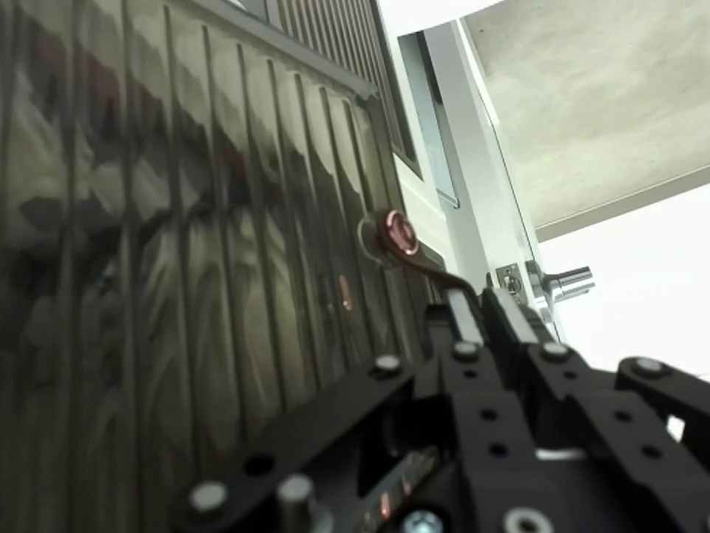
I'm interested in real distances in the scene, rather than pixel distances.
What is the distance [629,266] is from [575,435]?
343.8 cm

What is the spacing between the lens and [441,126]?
796mm

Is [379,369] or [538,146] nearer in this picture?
[379,369]

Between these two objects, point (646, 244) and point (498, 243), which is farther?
point (646, 244)

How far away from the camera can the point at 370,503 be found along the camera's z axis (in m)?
0.11

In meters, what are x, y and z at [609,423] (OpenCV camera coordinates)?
(0.045, 0.028, 0.094)

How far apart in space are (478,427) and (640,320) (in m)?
3.32

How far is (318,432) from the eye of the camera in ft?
0.33

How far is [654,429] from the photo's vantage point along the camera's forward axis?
3.64 inches

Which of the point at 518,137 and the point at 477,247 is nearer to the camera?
the point at 477,247

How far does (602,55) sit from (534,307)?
5.170ft

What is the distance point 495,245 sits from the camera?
2.333 ft

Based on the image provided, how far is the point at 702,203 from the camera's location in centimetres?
296.0

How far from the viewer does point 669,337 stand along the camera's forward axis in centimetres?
285.2

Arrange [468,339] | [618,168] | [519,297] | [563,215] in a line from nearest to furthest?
1. [468,339]
2. [519,297]
3. [618,168]
4. [563,215]

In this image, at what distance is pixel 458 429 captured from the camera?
3.73 inches

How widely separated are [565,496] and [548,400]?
3.1 centimetres

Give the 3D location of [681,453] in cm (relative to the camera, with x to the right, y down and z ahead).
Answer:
(5.4, 3.1, 8.7)

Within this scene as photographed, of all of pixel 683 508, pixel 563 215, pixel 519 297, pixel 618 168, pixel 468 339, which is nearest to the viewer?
pixel 683 508

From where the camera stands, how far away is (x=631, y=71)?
6.540ft

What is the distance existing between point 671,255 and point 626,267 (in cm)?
25.1

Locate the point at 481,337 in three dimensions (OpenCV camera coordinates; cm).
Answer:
(3.3, 1.8, 14.0)

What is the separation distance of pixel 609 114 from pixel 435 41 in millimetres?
1750
